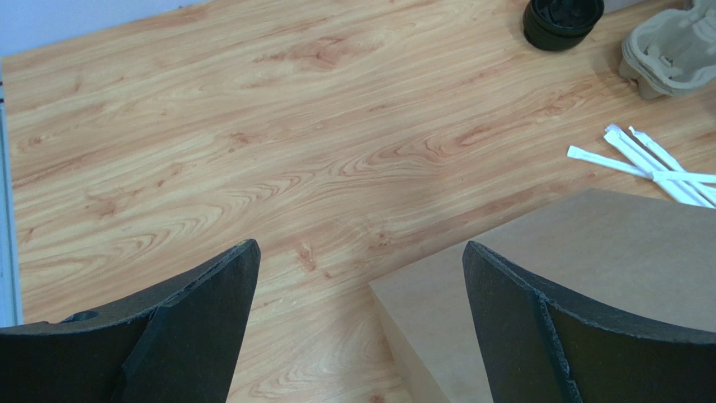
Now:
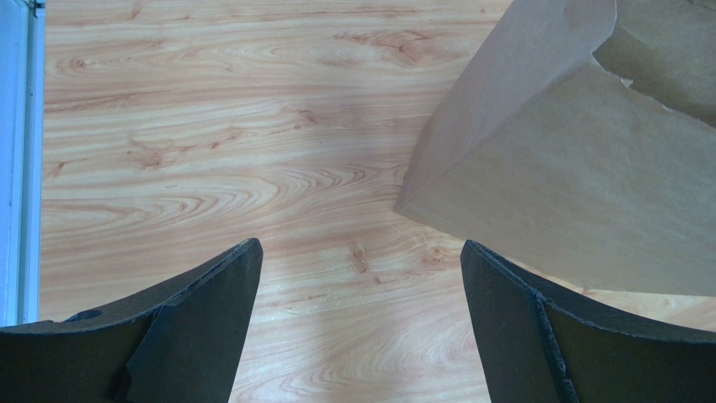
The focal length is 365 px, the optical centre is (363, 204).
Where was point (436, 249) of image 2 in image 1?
[381, 234]
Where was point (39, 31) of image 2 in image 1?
[3, 122]
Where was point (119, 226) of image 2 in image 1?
[86, 273]
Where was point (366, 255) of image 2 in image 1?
[313, 254]
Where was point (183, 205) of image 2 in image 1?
[139, 242]
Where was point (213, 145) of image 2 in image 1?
[159, 184]
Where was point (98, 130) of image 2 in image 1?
[58, 193]
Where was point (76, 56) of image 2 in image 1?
[33, 134]
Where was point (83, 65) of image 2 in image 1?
[39, 141]
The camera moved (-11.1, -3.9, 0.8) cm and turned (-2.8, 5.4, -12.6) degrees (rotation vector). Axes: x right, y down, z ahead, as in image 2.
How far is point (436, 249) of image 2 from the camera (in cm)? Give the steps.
Same point in image 1: (381, 234)
Lens distortion: small
With the camera's turn undone = (381, 234) rotated by (2.8, -5.4, 12.6) degrees = (342, 216)
Disparity in x = 342 - 436 = -94 px
Pixels from centre = 342 - 363 = -21 px
Depth = (focal length * move right - pixels from centre * move ahead) / disparity = (365 * (-11.1) - (-21) * 0.8) / (-94) = (-4051.5 - (-16.8)) / (-94) = -4034.7 / (-94) = 42.9 cm
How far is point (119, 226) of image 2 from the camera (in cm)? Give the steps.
Same point in image 1: (86, 273)
Lens distortion: small
With the camera's turn undone = (86, 273) rotated by (2.8, -5.4, 12.6) degrees = (22, 189)
Disparity in x = 22 - 119 = -97 px
Pixels from centre = 22 - 363 = -341 px
Depth = (focal length * move right - pixels from centre * move ahead) / disparity = (365 * (-11.1) - (-341) * 0.8) / (-97) = (-4051.5 - (-272.8)) / (-97) = -3778.7 / (-97) = 39.0 cm
